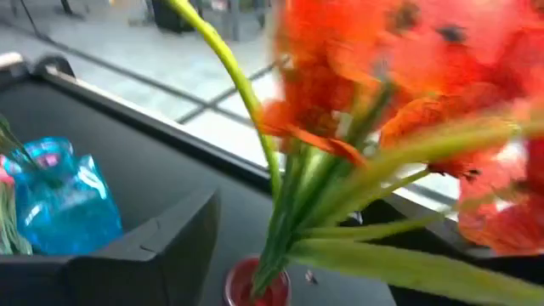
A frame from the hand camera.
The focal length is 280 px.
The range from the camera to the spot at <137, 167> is 397 millimeters.
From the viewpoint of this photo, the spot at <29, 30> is 3131 millimeters away.
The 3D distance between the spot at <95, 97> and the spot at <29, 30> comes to 3803 millimeters.
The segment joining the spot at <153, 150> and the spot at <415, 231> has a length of 418 millimeters.
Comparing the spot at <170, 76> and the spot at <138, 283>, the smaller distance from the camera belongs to the spot at <138, 283>.
